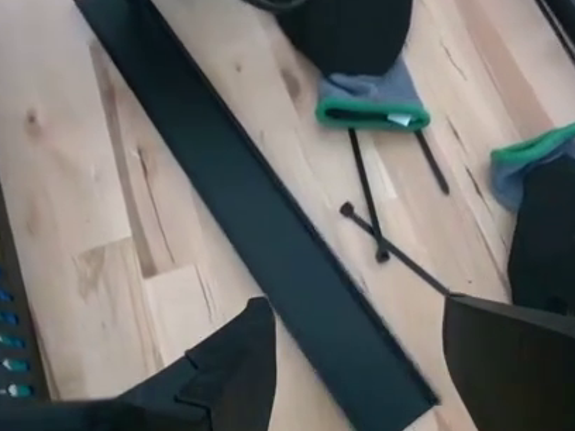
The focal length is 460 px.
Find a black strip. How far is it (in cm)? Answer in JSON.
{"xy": [365, 369], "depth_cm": 27.6}
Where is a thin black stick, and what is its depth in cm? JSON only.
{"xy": [347, 210], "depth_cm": 30.9}
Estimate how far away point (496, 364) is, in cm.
8.5
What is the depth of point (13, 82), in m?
0.338
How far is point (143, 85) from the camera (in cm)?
33.8
